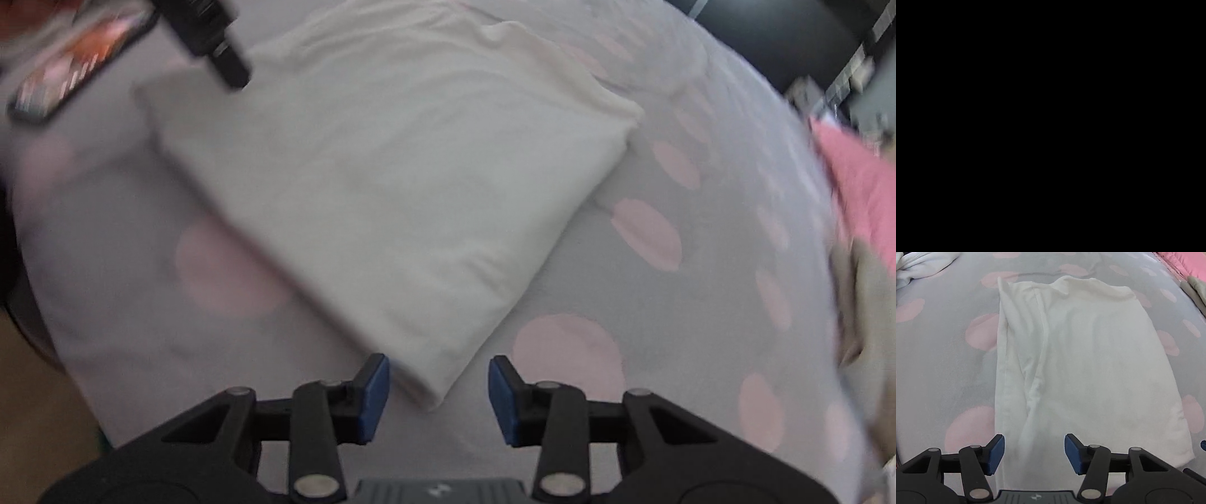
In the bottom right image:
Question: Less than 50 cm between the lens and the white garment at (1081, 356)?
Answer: Yes.

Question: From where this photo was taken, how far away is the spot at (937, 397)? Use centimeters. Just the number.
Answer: 19.4

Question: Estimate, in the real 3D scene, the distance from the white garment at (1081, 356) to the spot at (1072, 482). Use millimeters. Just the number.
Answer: 146

